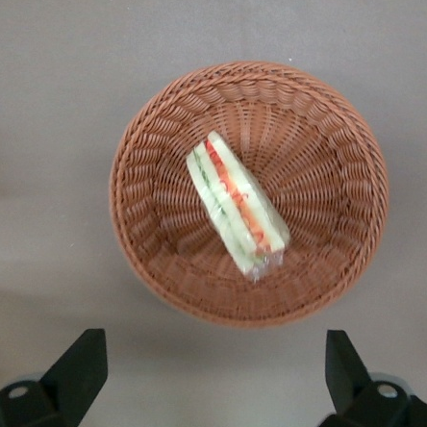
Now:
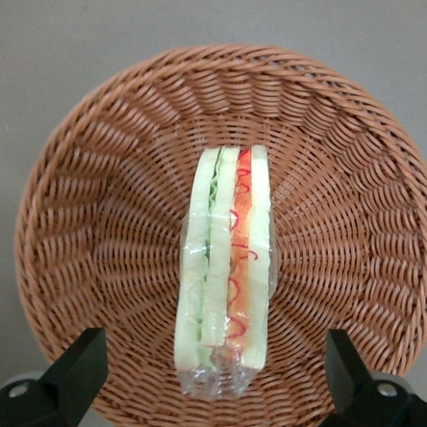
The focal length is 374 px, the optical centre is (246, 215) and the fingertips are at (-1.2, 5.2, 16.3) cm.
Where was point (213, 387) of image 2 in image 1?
[264, 271]
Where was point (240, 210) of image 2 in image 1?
[224, 177]
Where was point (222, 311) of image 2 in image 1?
[247, 234]
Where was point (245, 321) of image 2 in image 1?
[260, 230]
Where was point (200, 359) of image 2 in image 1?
[251, 262]
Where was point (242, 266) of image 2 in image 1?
[243, 205]
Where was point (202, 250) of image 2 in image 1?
[219, 212]
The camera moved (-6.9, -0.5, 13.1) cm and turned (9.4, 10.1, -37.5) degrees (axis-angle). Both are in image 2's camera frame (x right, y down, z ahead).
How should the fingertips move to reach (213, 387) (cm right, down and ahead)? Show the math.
In image 1: (264, 271)
Lens distortion: small
With the camera's turn undone = (264, 271) rotated by (-9.4, -10.1, 37.5) degrees = (141, 311)
Disparity in y = 311 - 387 = -76 px
Pixels from centre = 311 - 215 = 96 px
Depth = (focal length * move down - pixels from centre * move ahead) / disparity = (374 * (-0.5) - 96 * 13.1) / (-76) = (-187 - 1257.6) / (-76) = -1444.6 / (-76) = 19.0 cm
Right of the camera = (x - centre x) * depth / focal length = (213 - 246) * 19.0 / 374 = -1.7 cm
Down from the camera = (y - centre y) * depth / focal length = (387 - 215) * 19.0 / 374 = 8.7 cm
From the fingertips = (right, down, depth) - fingertips = (-1.7, 8.7, 19.0) - (-1.2, 5.2, 16.3) = (-0.5, 3.5, 2.7) cm
Is that point where the fingertips would close? no
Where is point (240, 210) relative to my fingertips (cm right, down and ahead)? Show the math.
In image 1: (224, 177)
Lens distortion: small
With the camera's turn undone = (224, 177) rotated by (-9.4, -10.1, 37.5) degrees = (170, 207)
Disparity in x = 170 - 240 = -70 px
Pixels from centre = 170 - 246 = -76 px
Depth = (focal length * move right - pixels from centre * move ahead) / disparity = (374 * (-6.9) - (-76) * 13.1) / (-70) = (-2580.6 - (-995.6)) / (-70) = -1585 / (-70) = 22.6 cm
Right of the camera = (x - centre x) * depth / focal length = (240 - 246) * 22.6 / 374 = -0.4 cm
Down from the camera = (y - centre y) * depth / focal length = (210 - 215) * 22.6 / 374 = -0.3 cm
From the fingertips = (right, down, depth) - fingertips = (-0.4, -0.3, 22.6) - (-1.2, 5.2, 16.3) = (0.8, -5.5, 6.3) cm
Is that point where the fingertips would close? no
